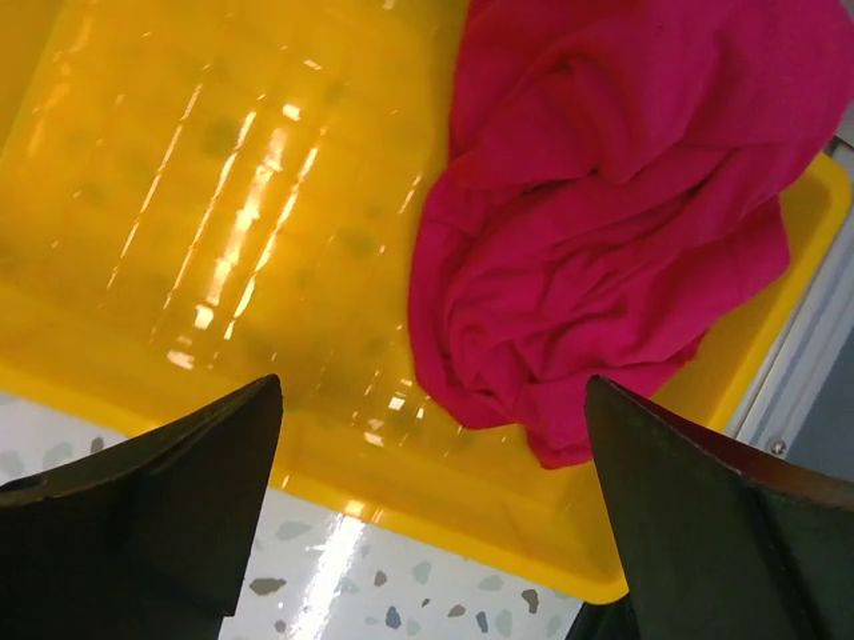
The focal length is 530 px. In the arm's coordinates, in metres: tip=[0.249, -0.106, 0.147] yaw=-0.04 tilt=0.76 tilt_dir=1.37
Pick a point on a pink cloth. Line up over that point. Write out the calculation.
Pink cloth: at (630, 134)
Going straight down, the gripper lands at: (396, 329)
Error right in the picture ≈ 0.072 m
Error up in the picture ≈ 0.080 m
Picture right, in the arm's axes = (cos(yaw), sin(yaw)) = (cos(-0.04), sin(-0.04)) = (0.999, -0.040)
Picture up, in the arm's axes = (-sin(yaw), cos(yaw)) = (0.040, 0.999)
Move = error right * picture right + error up * picture up = 0.072 * (0.999, -0.040) + 0.080 * (0.040, 0.999) = (0.075, 0.077) m
New position = tip + move = (0.249, -0.106) + (0.075, 0.077) = (0.324, -0.029) m
Length of the move = sqrt(0.075^2 + 0.077^2) = 0.107 m
Lined up before moving (within 0.02 m)? 0.107 >= 0.02, so no
